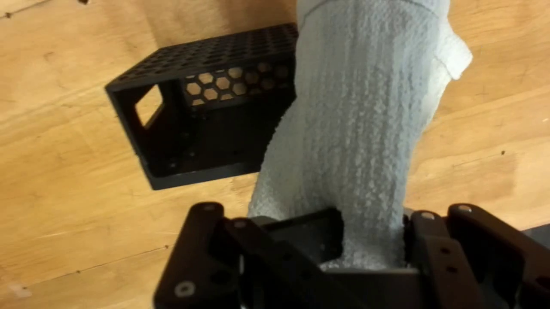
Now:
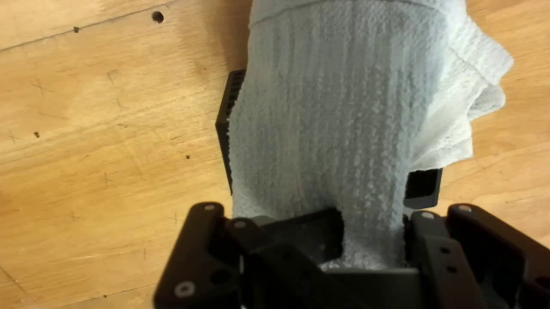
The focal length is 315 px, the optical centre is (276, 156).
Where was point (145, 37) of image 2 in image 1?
[74, 19]
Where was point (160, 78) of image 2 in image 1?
[94, 58]
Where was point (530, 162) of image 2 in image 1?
[470, 124]
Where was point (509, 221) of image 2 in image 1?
[458, 184]
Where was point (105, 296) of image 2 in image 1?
[78, 271]
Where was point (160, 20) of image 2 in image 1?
[85, 2]
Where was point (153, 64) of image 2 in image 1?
[85, 45]
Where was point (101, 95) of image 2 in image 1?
[42, 77]
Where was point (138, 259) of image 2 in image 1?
[102, 235]
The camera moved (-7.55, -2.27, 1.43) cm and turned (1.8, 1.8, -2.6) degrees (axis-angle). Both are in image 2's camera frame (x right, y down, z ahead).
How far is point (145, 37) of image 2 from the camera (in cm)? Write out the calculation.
Match in image 1: (74, 19)
Lens distortion: small
With the camera's turn undone = (74, 19) rotated by (-1.8, -1.8, 2.6) degrees = (69, 19)
Parallax in x = 69 - 145 = -76 px
Pixels from centre = 69 - 276 = -207 px
Depth = (focal length · move right - pixels from centre · move ahead) / parallax = (315 · (-7.55) - (-207) · 1.43) / (-76) = (-2378.25 - (-296.01)) / (-76) = -2082.24 / (-76) = 27.4 cm
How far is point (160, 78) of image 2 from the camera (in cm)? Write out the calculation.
Match in image 1: (94, 58)
Lens distortion: small
With the camera's turn undone = (94, 58) rotated by (-1.8, -1.8, 2.6) degrees = (87, 59)
Parallax in x = 87 - 160 = -73 px
Pixels from centre = 87 - 276 = -189 px
Depth = (focal length · move right - pixels from centre · move ahead) / parallax = (315 · (-7.55) - (-189) · 1.43) / (-73) = (-2378.25 - (-270.27)) / (-73) = -2107.98 / (-73) = 28.9 cm
